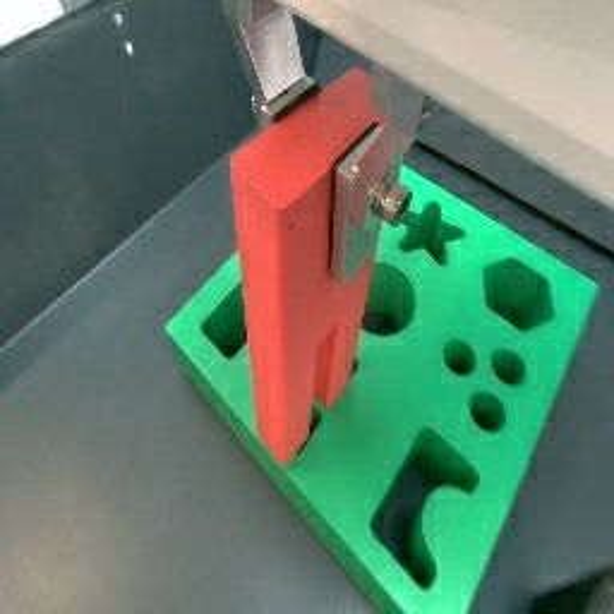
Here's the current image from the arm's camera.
The point at (190, 512) — depth, in cm? Format: JSON
Answer:
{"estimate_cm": 26.5}
How far from the camera would you say the point at (353, 591) is, in cm? Format: JSON
Answer:
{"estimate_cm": 23.8}
Estimate the real-world distance between the point at (77, 576) and the point at (610, 420). Use cm. Format: JSON
Answer:
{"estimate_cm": 39.2}
How far into the scene is the point at (286, 123), counting from the camera, in cm? Format: JSON
Answer:
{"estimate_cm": 12.4}
nearer the camera? the point at (140, 248) or the point at (610, 420)
Format: JSON
Answer:
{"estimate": "point at (610, 420)"}
How far is the point at (286, 123) away from the point at (353, 591), in cm? Format: JSON
Answer:
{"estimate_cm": 21.9}
Tell me the depth offset from the point at (77, 576) to the point at (159, 394). Use cm. Format: JSON
Answer:
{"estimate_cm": 6.0}
